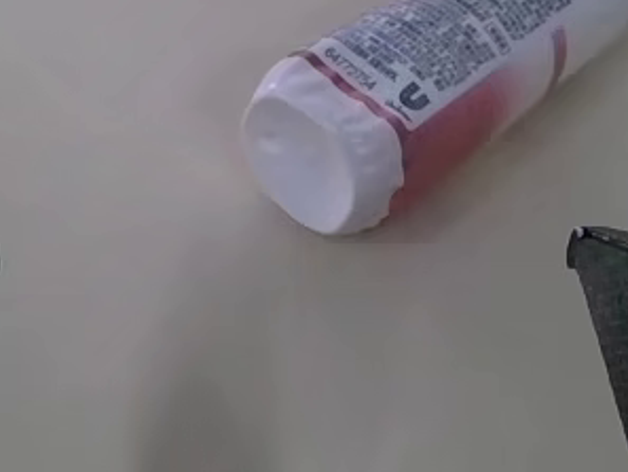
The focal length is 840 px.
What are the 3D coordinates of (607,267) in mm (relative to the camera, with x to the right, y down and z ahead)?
(33, 3, 98)

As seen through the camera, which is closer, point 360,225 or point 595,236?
point 595,236

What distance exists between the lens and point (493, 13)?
18.9cm

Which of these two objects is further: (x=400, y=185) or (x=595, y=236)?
(x=400, y=185)

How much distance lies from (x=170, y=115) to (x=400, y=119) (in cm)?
6.1

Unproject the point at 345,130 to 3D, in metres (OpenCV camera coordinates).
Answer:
(0.006, -0.020, 0.160)

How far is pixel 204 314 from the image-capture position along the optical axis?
6.25 inches

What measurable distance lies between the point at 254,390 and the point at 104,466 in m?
0.030

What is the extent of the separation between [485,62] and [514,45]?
0.011m

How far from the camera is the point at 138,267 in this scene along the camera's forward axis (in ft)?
0.539

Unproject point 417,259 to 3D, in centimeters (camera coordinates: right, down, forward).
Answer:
(2.1, 0.5, 17.8)

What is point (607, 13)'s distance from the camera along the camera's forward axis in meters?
0.213

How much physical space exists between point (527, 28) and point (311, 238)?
0.225 ft

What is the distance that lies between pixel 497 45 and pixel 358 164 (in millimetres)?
48

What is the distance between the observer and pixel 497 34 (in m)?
0.187

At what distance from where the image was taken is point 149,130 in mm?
193

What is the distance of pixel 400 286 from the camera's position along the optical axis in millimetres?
172

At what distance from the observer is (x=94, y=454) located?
0.134 metres

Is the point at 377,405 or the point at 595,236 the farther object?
the point at 377,405

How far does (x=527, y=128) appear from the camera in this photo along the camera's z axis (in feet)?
0.710

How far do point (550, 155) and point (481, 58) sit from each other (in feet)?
0.131
